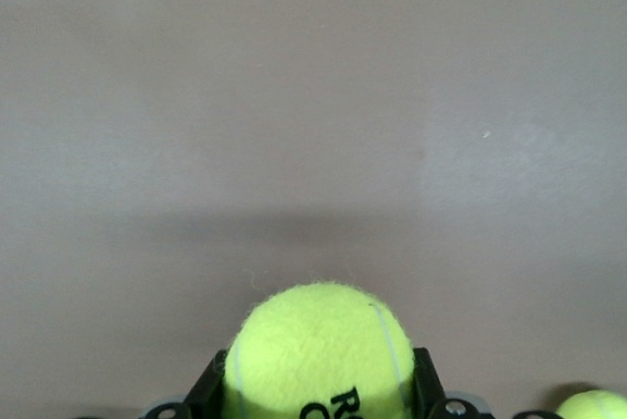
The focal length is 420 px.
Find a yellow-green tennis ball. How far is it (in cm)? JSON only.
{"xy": [320, 362], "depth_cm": 11.7}
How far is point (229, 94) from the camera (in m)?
0.374
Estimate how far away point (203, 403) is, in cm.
11.9
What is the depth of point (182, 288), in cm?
38.9
